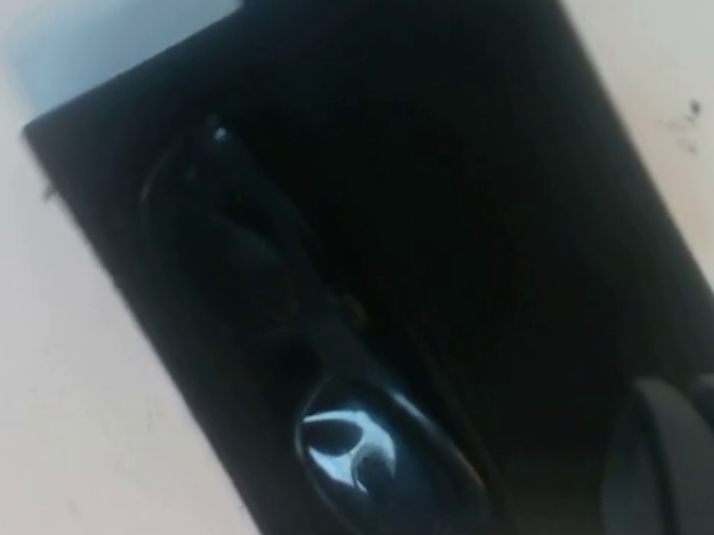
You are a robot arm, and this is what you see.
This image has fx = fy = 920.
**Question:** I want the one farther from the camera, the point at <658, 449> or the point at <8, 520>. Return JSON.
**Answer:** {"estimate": "point at <8, 520>"}

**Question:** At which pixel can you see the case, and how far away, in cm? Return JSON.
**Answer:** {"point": [508, 190], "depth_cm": 25.0}

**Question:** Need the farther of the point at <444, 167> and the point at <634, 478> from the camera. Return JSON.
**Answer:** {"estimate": "point at <444, 167>"}

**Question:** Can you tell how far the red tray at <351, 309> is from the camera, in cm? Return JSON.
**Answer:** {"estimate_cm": null}

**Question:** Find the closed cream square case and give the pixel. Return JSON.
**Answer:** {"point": null}

